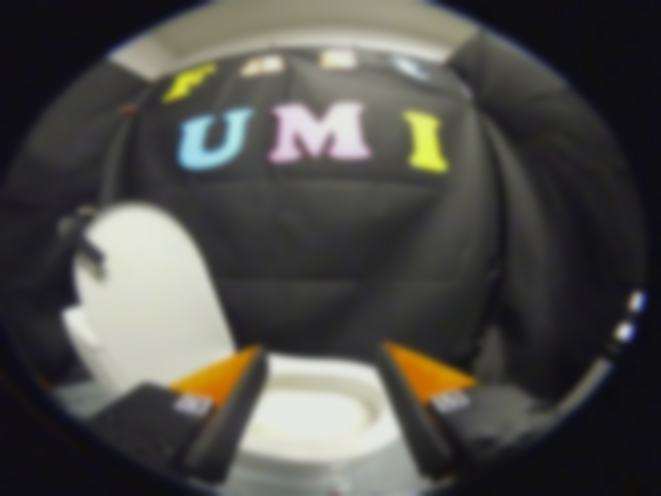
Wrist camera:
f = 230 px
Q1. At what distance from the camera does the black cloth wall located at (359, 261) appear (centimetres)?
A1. 75.7

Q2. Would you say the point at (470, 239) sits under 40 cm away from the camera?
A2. No

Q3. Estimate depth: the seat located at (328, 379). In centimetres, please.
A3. 45.5

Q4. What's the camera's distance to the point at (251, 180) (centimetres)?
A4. 73.2

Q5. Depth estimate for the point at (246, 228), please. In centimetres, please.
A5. 73.1

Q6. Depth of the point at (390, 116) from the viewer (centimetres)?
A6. 74.6

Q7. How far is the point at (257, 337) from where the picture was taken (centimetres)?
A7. 73.8

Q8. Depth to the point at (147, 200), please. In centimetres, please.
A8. 69.3

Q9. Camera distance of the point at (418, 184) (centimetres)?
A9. 76.2

